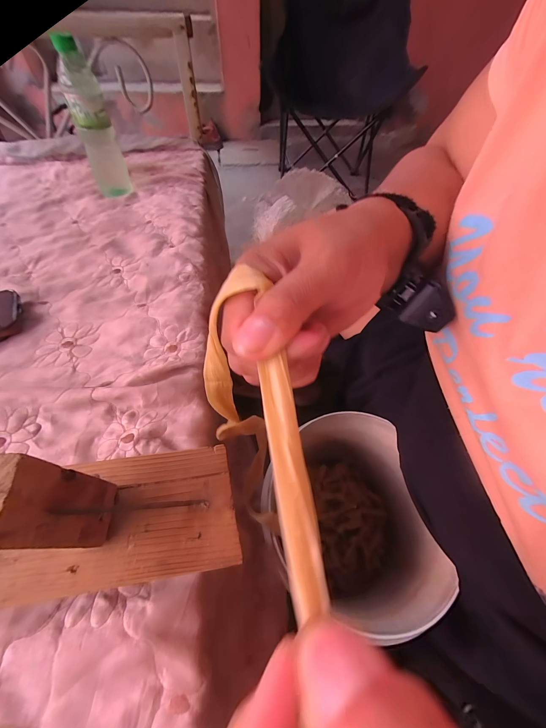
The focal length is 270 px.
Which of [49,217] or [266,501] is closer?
[266,501]

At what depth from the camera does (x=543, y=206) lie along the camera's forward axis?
0.142 m

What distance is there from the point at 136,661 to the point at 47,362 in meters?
0.305

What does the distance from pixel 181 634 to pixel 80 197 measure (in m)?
0.732

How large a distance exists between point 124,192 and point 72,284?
293 millimetres

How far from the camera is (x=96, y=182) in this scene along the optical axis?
0.590m

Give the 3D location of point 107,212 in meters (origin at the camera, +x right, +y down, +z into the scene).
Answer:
(-0.319, -0.292, 0.523)

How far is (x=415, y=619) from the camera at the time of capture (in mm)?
309

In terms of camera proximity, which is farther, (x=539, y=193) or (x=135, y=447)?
(x=135, y=447)

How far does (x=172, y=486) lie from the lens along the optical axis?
0.717 ft

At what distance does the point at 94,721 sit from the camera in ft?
0.559

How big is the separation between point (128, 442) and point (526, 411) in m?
0.301

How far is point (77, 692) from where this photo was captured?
6.97 inches

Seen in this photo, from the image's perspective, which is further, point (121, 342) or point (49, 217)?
point (49, 217)

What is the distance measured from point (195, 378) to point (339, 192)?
52.5 centimetres

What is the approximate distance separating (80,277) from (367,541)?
66.0 cm

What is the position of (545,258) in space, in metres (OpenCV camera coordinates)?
(0.139, -0.054, 0.139)

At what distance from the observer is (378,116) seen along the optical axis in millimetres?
897

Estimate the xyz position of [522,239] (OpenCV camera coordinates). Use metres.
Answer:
(0.136, -0.068, 0.149)

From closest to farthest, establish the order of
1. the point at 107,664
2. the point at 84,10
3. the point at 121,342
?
the point at 107,664, the point at 121,342, the point at 84,10

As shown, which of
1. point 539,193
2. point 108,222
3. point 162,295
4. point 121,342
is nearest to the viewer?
point 539,193

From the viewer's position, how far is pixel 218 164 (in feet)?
4.373

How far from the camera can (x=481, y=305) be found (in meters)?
0.166
